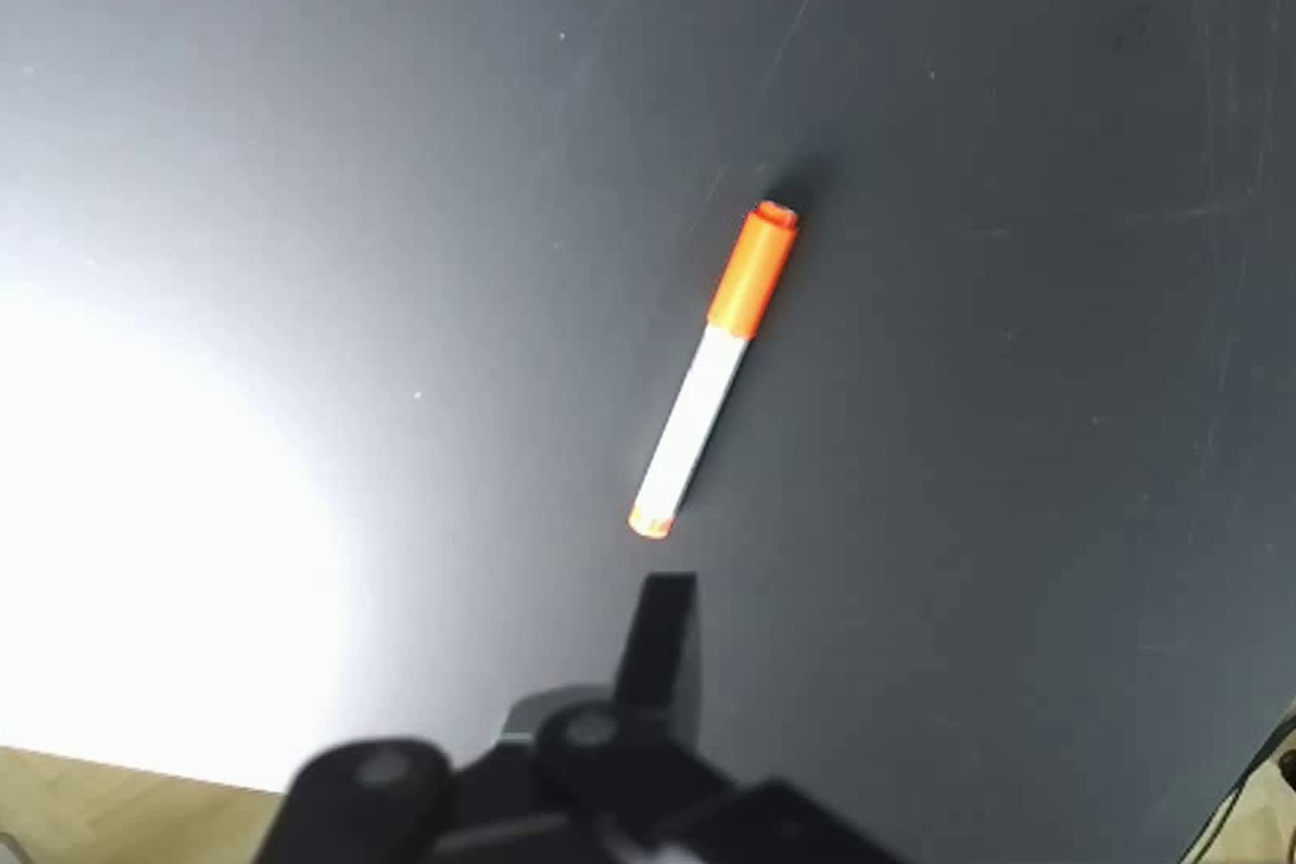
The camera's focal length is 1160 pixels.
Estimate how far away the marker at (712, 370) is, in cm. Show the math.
Real size ≈ 14.0 cm
Opposite edges: (646, 535), (779, 205)
Size in pixels = √((779 - 646)² + (535 - 205)²) = 356 px
Depth = focal length · real size / size in pixels = 1160 · 14.0 / 356 = 45.6 cm
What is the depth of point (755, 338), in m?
0.451
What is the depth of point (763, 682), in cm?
53.4
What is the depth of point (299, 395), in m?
0.423
